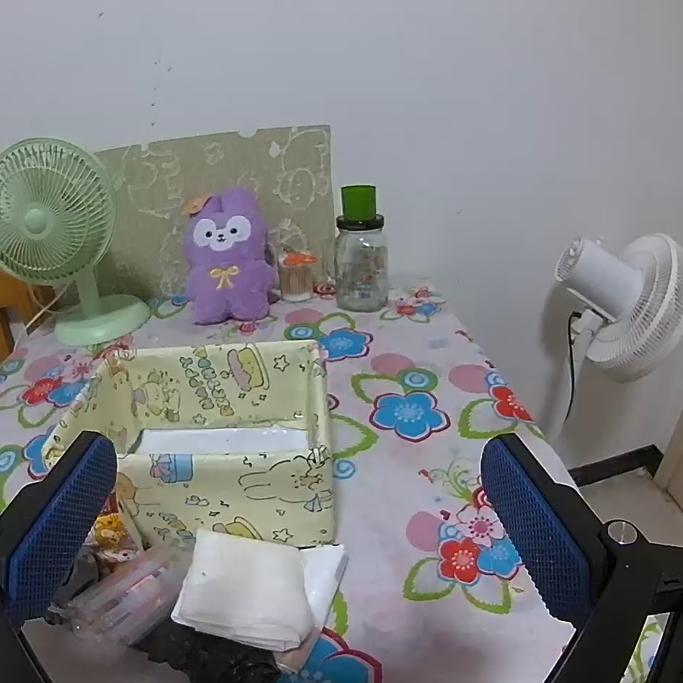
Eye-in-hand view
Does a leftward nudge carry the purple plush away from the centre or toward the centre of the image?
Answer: Away from the centre
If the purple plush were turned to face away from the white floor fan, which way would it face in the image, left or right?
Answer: Left
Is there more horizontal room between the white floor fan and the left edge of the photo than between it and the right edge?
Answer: Yes
